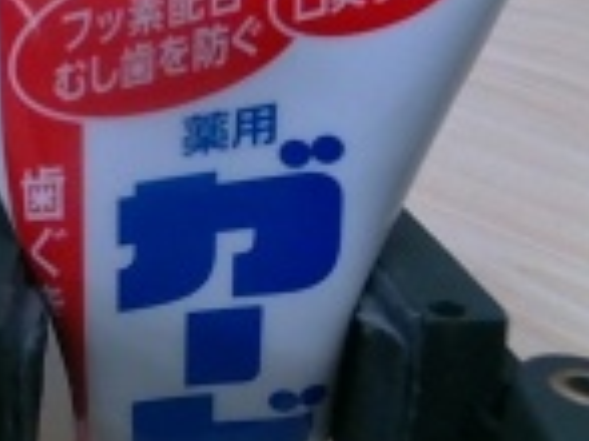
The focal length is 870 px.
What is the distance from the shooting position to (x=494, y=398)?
0.081 m

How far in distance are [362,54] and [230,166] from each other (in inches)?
0.55

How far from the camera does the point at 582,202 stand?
0.288m

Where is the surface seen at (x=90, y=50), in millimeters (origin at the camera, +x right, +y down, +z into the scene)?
(-16, -13, 67)

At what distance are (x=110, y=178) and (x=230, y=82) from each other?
0.51 inches

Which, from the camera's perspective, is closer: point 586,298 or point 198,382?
point 198,382

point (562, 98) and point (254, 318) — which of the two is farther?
point (562, 98)

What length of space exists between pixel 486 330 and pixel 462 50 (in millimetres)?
24

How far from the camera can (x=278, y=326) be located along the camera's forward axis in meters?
0.083

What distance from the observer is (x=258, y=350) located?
84 millimetres

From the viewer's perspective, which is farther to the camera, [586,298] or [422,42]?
[586,298]

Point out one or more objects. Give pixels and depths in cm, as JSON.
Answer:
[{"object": "white toothpaste tube", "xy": [250, 118], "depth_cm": 7.2}]

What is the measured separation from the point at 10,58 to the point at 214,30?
1.7 cm

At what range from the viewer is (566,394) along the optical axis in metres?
0.076

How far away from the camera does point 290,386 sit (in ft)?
0.283

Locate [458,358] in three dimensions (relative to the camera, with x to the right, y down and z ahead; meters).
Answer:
(0.013, 0.012, 0.079)

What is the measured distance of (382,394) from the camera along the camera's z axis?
0.273 feet

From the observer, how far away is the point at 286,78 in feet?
0.234
